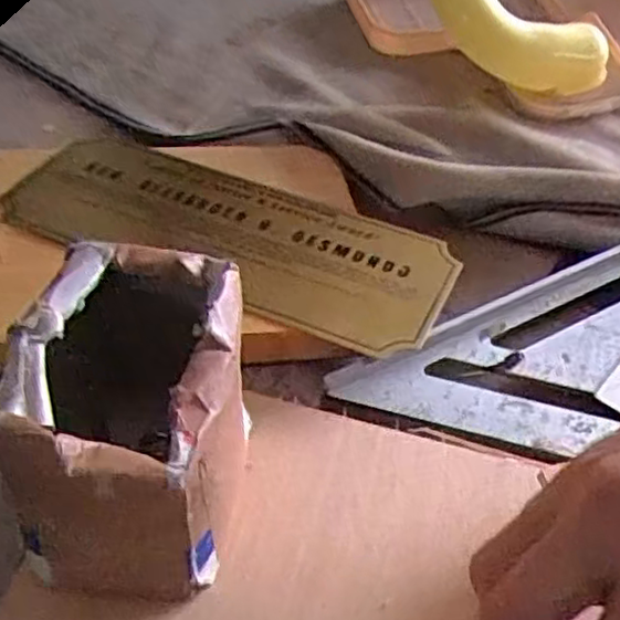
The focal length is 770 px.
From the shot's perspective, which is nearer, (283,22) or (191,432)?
(191,432)

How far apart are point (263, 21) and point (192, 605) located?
46.7cm

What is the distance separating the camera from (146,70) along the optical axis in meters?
0.53

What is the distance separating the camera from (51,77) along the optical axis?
0.53m

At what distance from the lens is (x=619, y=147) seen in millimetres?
488

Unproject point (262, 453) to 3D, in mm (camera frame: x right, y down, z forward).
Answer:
(-19, 58, 311)

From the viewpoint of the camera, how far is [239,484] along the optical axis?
300 mm

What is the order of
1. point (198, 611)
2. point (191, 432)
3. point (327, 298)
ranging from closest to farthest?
point (191, 432) → point (198, 611) → point (327, 298)

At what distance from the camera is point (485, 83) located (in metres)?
0.51

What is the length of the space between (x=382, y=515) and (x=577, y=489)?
0.292 ft

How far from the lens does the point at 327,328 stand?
339 mm

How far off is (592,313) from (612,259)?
3.3 cm

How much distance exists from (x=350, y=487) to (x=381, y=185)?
17.8 cm

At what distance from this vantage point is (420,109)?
1.627 feet

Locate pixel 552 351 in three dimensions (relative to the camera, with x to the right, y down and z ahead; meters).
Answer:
(0.110, 0.019, 0.352)

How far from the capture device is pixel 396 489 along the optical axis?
0.993 ft

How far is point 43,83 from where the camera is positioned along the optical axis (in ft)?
1.71

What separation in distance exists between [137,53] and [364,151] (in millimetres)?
214

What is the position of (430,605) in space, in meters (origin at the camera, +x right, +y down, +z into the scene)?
(0.042, 0.103, 0.269)

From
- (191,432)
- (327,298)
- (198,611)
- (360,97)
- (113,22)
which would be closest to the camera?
(191,432)

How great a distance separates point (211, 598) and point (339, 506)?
0.195 feet

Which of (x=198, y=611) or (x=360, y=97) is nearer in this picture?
(x=198, y=611)

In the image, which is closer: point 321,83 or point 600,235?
point 600,235
